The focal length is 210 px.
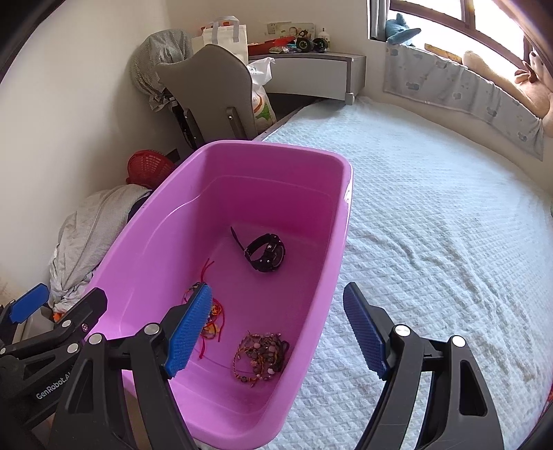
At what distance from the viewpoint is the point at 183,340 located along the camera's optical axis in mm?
80

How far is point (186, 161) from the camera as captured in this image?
0.302 metres

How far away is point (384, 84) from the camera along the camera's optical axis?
859 millimetres

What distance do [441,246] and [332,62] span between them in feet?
2.494

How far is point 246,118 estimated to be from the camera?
71.4 cm

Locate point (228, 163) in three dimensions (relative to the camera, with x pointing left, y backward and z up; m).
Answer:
(0.086, -0.348, 0.125)

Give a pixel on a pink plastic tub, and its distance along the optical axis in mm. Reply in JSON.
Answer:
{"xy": [346, 180], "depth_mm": 243}

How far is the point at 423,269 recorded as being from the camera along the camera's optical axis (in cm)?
35.4

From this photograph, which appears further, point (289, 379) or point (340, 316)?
point (340, 316)

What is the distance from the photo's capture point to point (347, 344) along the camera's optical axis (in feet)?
0.965

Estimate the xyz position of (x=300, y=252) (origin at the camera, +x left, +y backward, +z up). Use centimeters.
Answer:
(-4.3, -40.1, -3.1)

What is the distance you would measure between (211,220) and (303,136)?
1.502 feet

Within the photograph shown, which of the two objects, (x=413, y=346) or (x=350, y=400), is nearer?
(x=413, y=346)

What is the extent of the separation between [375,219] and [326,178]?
0.657 feet

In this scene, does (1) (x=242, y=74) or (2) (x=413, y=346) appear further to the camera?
(1) (x=242, y=74)

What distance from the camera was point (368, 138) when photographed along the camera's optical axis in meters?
0.652

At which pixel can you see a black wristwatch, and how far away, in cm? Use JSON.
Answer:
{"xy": [266, 254], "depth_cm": 35.3}

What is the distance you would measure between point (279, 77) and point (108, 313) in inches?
39.89

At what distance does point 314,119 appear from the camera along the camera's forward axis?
0.742 metres

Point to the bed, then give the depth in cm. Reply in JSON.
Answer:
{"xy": [449, 242], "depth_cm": 37.5}
